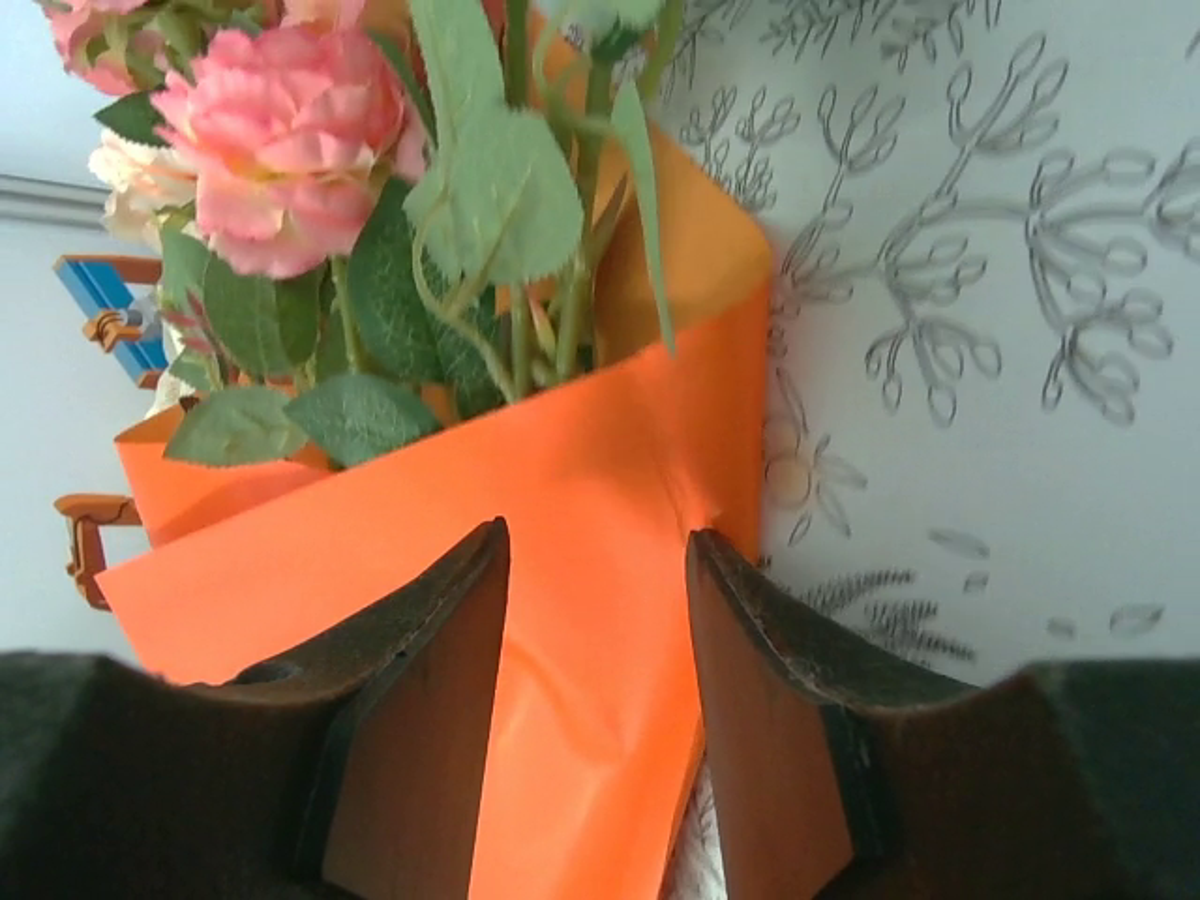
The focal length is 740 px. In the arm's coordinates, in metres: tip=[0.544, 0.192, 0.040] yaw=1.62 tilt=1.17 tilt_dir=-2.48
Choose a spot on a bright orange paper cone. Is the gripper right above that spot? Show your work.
Bright orange paper cone: pixel (606, 467)
Going straight down, the gripper lands at: (642, 537)
Gap right in the image ≈ -0.004 m
Gap up in the image ≈ 0.014 m
Image right, in the arm's axes = (cos(yaw), sin(yaw)) = (cos(1.62), sin(1.62)) = (-0.049, 0.999)
Image up, in the arm's axes = (-sin(yaw), cos(yaw)) = (-0.999, -0.049)
Move = gap right × image right + gap up × image up = -0.004 × (-0.049, 0.999) + 0.014 × (-0.999, -0.049) = (-0.014, -0.005) m
New position = tip + move = (0.544, 0.192) + (-0.014, -0.005) = (0.530, 0.187) m
Distance to move = √((-0.014)² + (-0.005)²) = 0.015 m
Lined up (within 0.02 m)? 0.015 < 0.02, so yes
